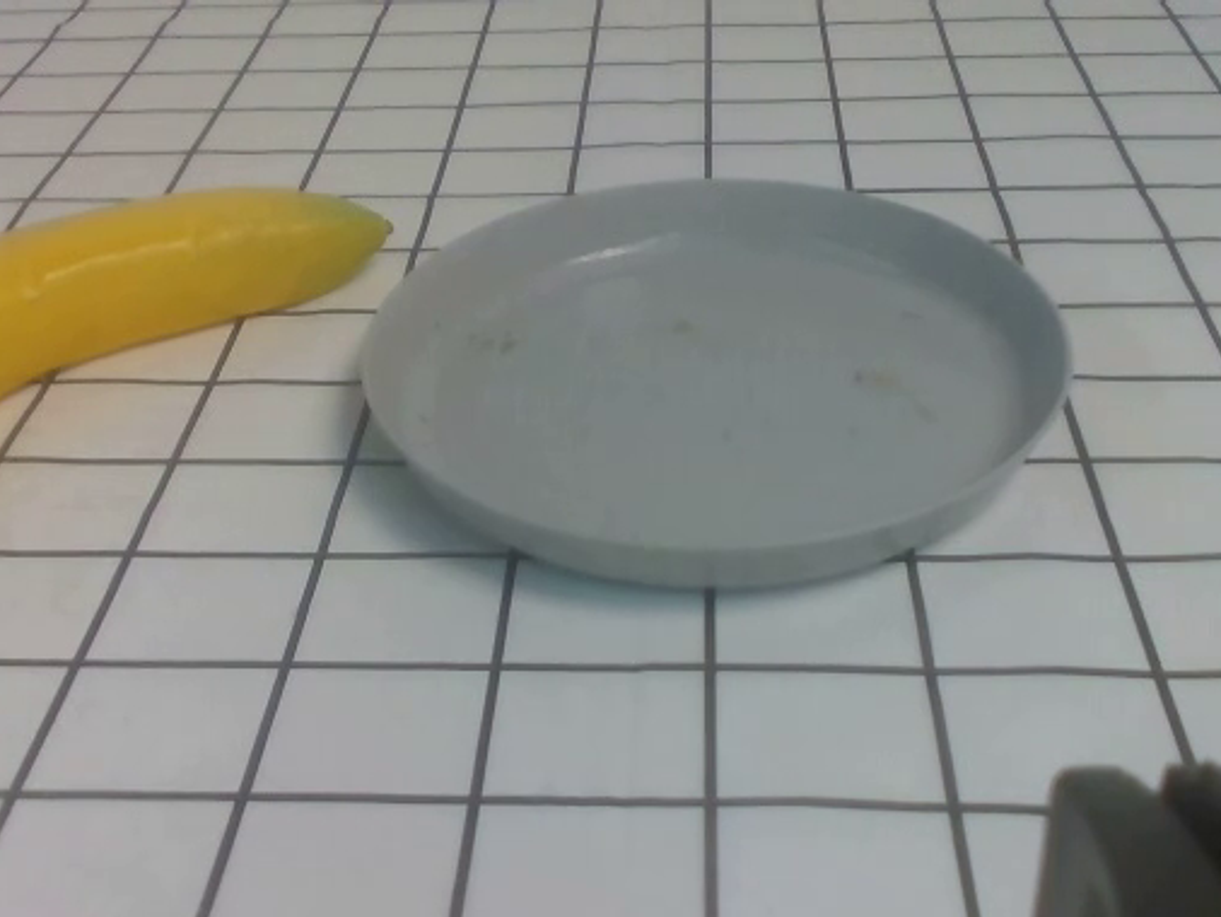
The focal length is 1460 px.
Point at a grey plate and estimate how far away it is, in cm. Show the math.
Pixel: (715, 360)
Edges: (363, 383), (1067, 383)
Apparent size = 1067 - 363 = 704 px
Physical size: about 18.9 cm
Distance from the camera = focal length * physical size / apparent size = 1460 * 18.9 / 704 = 39.2 cm
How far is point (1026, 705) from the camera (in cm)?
32.1
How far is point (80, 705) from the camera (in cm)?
33.5
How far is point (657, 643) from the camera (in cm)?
34.2
